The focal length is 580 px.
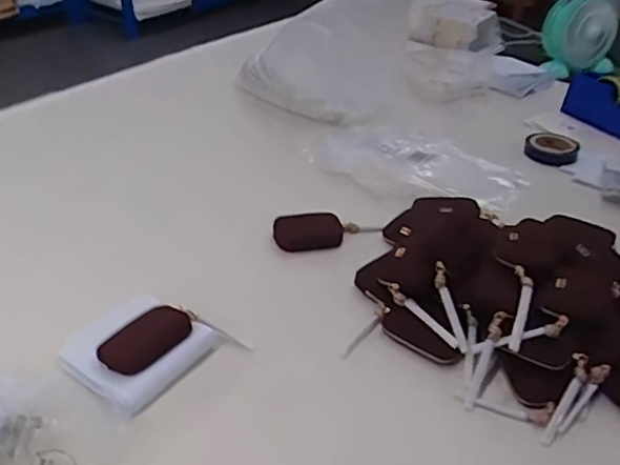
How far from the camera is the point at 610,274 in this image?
33.82 inches

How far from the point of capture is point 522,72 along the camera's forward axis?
5.586 ft

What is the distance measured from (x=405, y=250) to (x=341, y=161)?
14.44 inches

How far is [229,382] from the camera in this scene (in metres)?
0.772

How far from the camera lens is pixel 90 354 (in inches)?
29.85

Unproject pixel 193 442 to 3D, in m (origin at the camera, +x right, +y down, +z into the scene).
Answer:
(-0.140, 0.253, 0.706)

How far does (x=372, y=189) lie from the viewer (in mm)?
1150

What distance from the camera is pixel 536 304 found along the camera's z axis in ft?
2.609

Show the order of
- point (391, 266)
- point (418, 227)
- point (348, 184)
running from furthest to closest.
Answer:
point (348, 184), point (418, 227), point (391, 266)

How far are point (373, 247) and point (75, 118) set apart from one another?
0.891 meters

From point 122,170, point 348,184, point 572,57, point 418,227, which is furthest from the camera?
point 572,57

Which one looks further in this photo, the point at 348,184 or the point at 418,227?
the point at 348,184

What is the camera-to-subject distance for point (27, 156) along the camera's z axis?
139.8cm

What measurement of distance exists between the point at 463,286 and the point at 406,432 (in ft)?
0.722

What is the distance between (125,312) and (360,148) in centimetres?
63.7

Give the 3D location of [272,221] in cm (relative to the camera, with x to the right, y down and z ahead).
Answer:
(-6.6, -2.0, 103.5)

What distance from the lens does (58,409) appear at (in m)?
0.652

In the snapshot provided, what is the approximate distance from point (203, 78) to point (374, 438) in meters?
1.094

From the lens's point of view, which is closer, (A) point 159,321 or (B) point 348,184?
(A) point 159,321

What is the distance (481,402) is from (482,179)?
54.7cm

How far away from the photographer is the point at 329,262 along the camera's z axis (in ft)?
3.167

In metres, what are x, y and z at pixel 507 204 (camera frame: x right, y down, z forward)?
(0.385, -0.054, 1.142)

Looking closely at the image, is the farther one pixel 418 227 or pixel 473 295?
pixel 418 227
